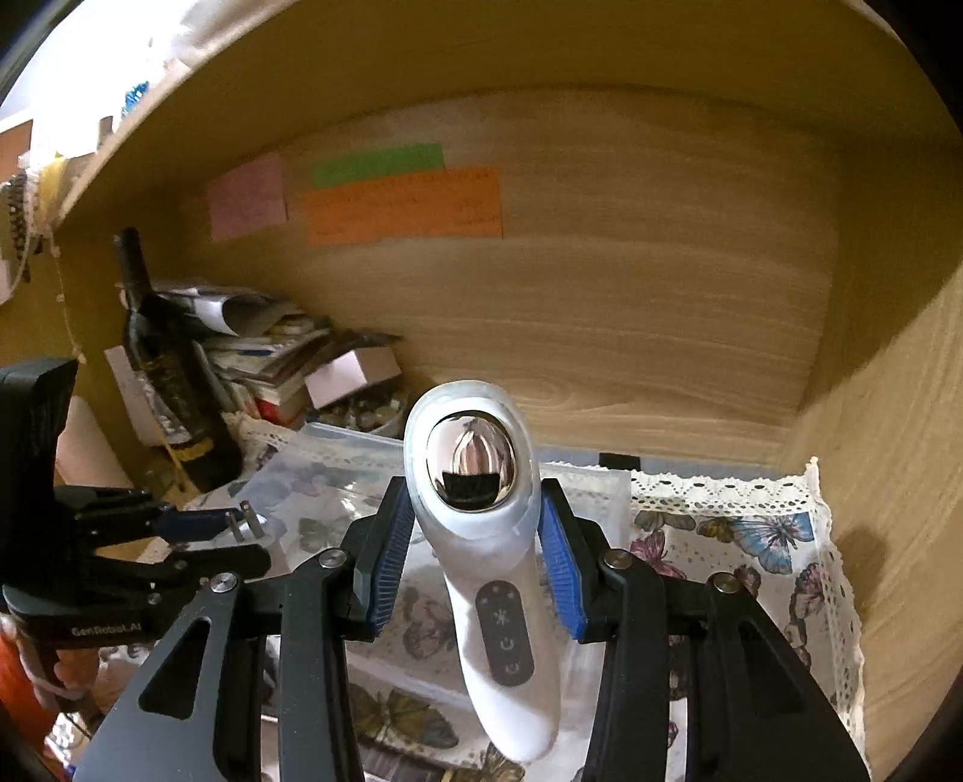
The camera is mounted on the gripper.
The camera depth at the dark bottle at (158, 346) is 251 millimeters.
The true length of the box at (362, 367), not its pixel size, is 94 millimeters.
In camera coordinates, the box at (362, 367) has a depth of 327 millimeters.
